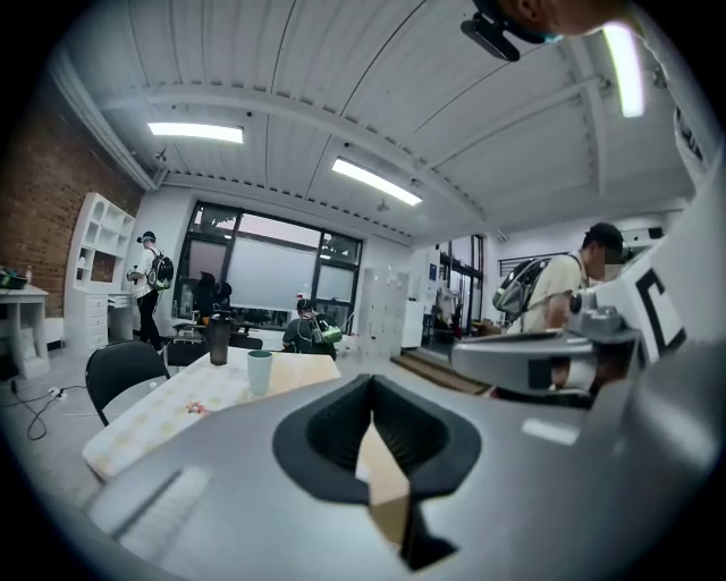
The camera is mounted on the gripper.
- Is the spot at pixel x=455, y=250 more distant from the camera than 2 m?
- yes
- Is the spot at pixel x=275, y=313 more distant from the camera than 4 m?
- no
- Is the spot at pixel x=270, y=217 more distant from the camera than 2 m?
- yes
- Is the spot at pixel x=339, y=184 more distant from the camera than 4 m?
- no
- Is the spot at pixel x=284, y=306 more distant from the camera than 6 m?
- no
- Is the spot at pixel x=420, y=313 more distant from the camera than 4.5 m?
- no
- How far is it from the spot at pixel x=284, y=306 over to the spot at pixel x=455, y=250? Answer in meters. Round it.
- 3.8 m
